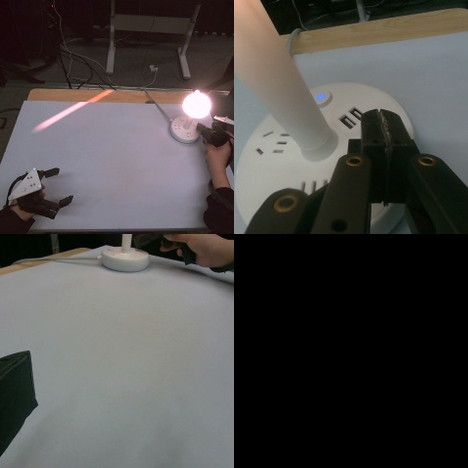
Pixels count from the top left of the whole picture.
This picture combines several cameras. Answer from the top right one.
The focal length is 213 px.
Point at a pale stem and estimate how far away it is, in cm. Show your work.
Location: (263, 62)
Endpoints: (243, 82), (284, 45)
Apparent size = √((284 − 243)² + (82 − 45)²) = 55 px
True size ≈ 2.1 cm
Distance = focal length × true size ÷ apparent size = 213 × 2.1 ÷ 55 = 8.1 cm
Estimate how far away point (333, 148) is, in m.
0.127
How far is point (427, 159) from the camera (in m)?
0.073
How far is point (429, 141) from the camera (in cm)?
15.0
